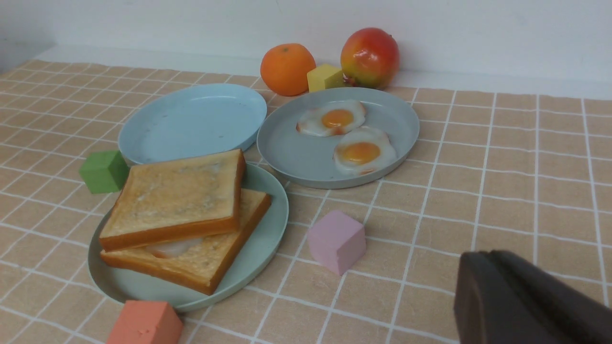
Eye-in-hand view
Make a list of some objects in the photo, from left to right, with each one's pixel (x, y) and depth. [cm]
green block: [106, 171]; 46.8 cm
green plate: [121, 285]; 38.1 cm
fried egg: [172, 249]; 37.8 cm
toasted bread slice: [199, 197]; 38.8 cm
light blue plate: [201, 120]; 57.4 cm
toasted bread slice: [203, 265]; 36.8 cm
orange fruit: [284, 68]; 56.9 cm
gray plate: [304, 160]; 48.2 cm
yellow block: [325, 76]; 56.2 cm
pink block: [337, 241]; 34.6 cm
fried egg: [337, 118]; 52.5 cm
fried egg: [365, 150]; 47.2 cm
red mango: [370, 58]; 54.1 cm

